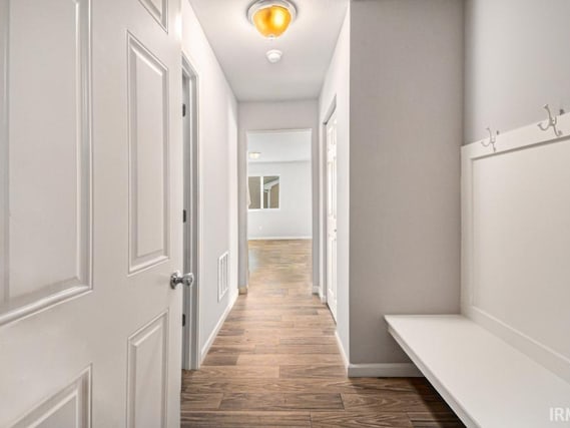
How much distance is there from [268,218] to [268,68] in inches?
283

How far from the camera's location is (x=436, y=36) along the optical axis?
197 centimetres

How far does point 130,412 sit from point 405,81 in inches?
83.3

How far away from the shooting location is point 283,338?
2.59 metres

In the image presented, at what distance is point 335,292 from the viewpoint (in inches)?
117

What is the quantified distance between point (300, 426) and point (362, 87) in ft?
6.30

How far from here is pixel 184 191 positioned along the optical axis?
2.16 m

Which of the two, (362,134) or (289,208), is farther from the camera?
(289,208)

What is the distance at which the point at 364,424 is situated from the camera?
5.18 ft

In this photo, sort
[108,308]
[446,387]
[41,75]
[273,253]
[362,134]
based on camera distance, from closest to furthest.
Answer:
[41,75], [108,308], [446,387], [362,134], [273,253]

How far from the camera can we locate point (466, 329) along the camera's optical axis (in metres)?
1.77

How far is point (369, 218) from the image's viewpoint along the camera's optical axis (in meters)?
1.99

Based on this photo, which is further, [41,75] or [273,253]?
[273,253]

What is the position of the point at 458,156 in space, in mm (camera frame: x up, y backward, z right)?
(353, -1975, 1070)

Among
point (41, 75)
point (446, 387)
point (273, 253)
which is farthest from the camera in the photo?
point (273, 253)

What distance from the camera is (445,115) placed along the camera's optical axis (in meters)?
1.98

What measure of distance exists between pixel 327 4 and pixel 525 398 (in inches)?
89.0

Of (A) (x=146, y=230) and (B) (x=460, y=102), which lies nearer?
(A) (x=146, y=230)

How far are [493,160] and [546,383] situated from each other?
1037mm

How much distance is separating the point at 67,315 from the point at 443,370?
4.67 feet

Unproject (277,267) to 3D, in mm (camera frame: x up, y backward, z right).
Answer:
(-937, -5597, -127)

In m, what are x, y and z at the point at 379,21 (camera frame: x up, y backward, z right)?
(1.19, -1.97, 0.58)

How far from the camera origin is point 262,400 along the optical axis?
1777 mm
